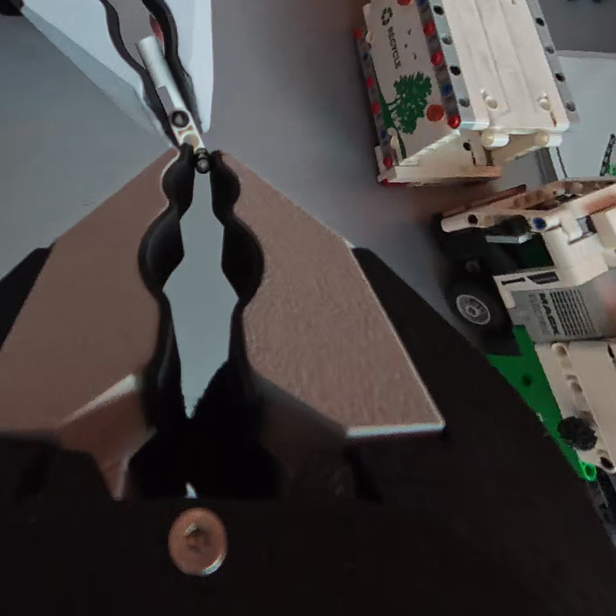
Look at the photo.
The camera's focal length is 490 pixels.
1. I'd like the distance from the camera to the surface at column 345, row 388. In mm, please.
About 75 mm.
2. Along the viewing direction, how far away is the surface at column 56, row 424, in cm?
About 6.3 cm.
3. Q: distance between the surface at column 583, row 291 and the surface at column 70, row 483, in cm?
About 22.7 cm.
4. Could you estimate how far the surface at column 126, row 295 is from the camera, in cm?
About 8.1 cm.
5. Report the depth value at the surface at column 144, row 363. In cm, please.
About 7.2 cm.
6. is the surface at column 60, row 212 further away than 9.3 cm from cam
Yep.
